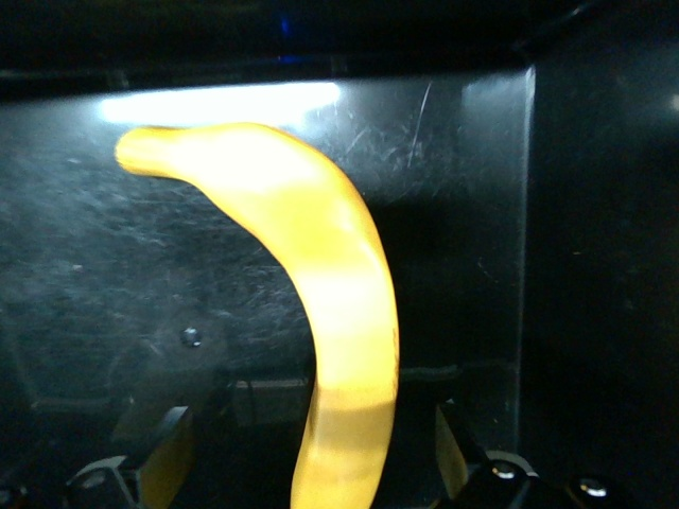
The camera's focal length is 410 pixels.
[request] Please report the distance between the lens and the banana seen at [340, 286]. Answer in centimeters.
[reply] about 14.2 cm
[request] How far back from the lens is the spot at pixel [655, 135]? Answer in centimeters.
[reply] about 11.3 cm
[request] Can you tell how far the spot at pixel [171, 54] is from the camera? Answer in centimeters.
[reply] about 14.6 cm
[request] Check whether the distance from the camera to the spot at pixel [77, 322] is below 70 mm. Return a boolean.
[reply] false
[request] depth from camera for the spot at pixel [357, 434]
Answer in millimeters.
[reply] about 155 mm
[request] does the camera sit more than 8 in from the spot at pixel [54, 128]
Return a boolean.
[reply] false
